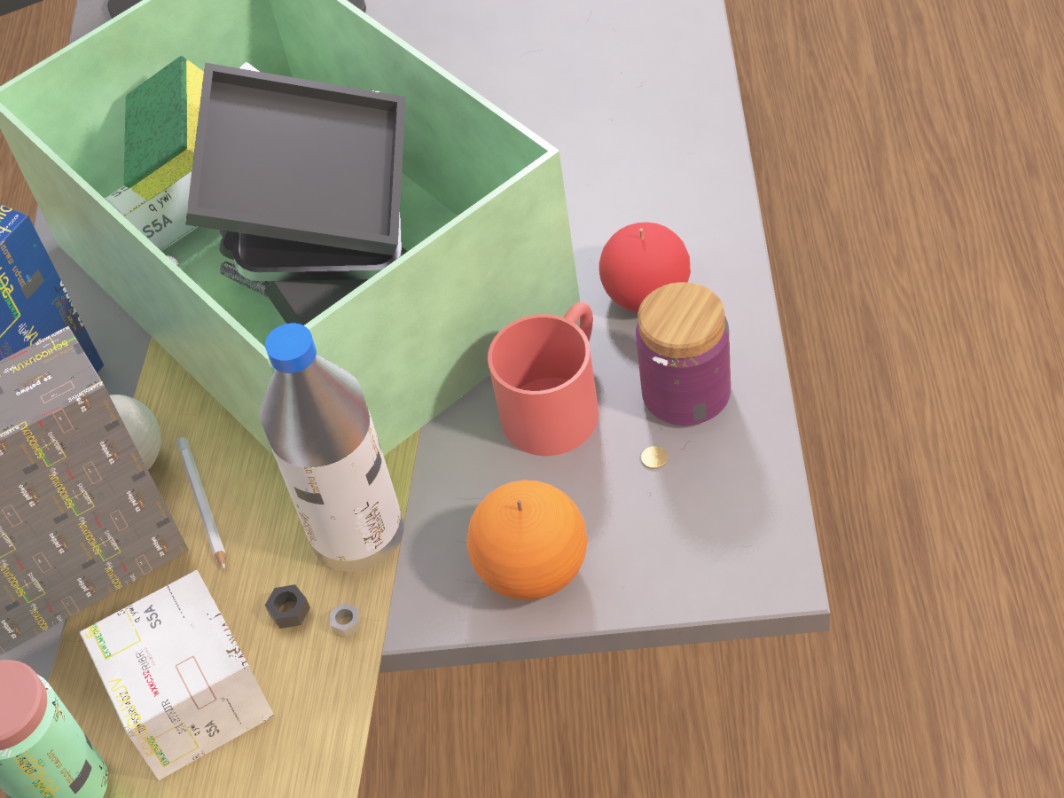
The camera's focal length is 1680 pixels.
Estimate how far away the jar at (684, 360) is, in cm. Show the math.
True size: about 10.7 cm
Endpoints: (678, 282), (689, 424)
Apparent size = sqrt((689 - 678)^2 + (424 - 282)^2) = 142 px
Distance = focal length * true size / apparent size = 1680 * 10.7 / 142 = 126.6 cm
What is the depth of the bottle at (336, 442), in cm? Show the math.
True size: about 6.7 cm
Endpoints: (277, 462), (374, 430)
Apparent size = sqrt((374 - 277)^2 + (462 - 430)^2) = 102 px
Distance = focal length * true size / apparent size = 1680 * 6.7 / 102 = 110.4 cm
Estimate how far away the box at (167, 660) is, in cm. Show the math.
True size: about 11.1 cm
Endpoints: (136, 602), (214, 748)
Apparent size = sqrt((214 - 136)^2 + (748 - 602)^2) = 166 px
Distance = focal length * true size / apparent size = 1680 * 11.1 / 166 = 112.3 cm
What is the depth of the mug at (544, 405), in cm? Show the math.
True size: about 10.4 cm
Endpoints: (539, 314), (547, 455)
Apparent size = sqrt((547 - 539)^2 + (455 - 314)^2) = 141 px
Distance = focal length * true size / apparent size = 1680 * 10.4 / 141 = 123.9 cm
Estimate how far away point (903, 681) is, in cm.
191.5
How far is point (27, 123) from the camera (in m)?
1.34
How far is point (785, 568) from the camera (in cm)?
116.5
